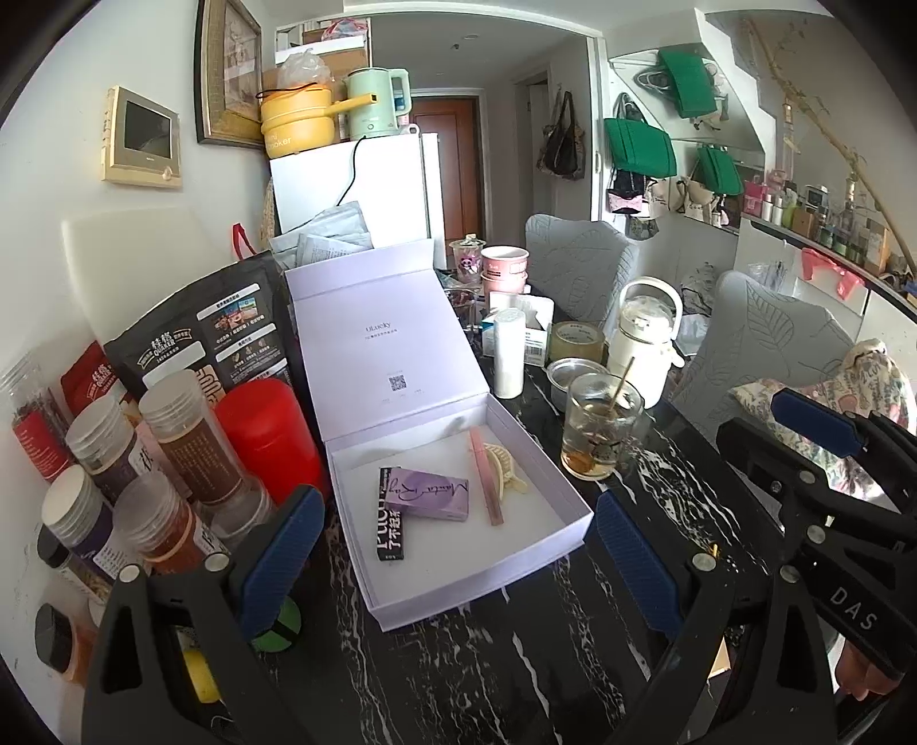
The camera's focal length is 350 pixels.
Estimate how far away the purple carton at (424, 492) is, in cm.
38.7
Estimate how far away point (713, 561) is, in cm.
6.2
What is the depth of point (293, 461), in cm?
33.0
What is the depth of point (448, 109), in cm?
293.8
